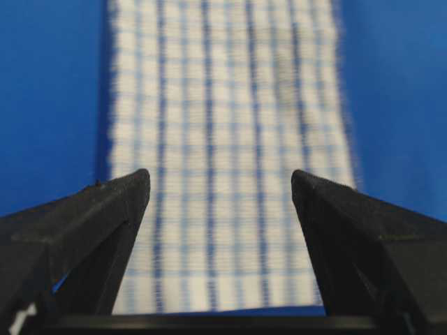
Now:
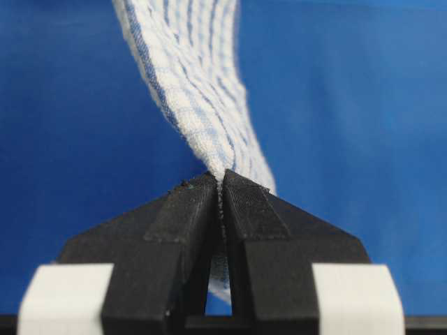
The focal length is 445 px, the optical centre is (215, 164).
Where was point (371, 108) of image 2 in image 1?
[417, 24]
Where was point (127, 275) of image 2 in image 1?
on the gripper
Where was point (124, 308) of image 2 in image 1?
on the gripper
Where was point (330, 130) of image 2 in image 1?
[365, 53]
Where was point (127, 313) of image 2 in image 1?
on the gripper
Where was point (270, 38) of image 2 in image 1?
out of view
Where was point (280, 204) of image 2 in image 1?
on the gripper
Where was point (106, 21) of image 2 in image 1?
out of view
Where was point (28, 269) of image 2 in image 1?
out of view
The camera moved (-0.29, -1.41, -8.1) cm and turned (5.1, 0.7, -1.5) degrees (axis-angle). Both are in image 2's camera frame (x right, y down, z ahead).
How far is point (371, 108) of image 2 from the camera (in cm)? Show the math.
Match in image 1: (417, 24)
Lens distortion: small
Without the rotation = (417, 24) rotated by (-5.1, -0.7, 1.5) degrees = (409, 72)
Disparity in x = 409 − 371 = 38 px
Pixels from centre = 409 − 215 = 194 px
Depth = (focal length × move right − pixels from centre × move ahead) ÷ disparity = (445 × (-0.29) − 194 × (-8.1)) ÷ 38 = (-129.05 − (-1571.4)) ÷ 38 = 1442.35 ÷ 38 = 38.0 cm
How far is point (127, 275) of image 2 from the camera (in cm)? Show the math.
Match in image 1: it moves with the camera, so can't triangulate
Depth by eye ≈ 8.0 cm
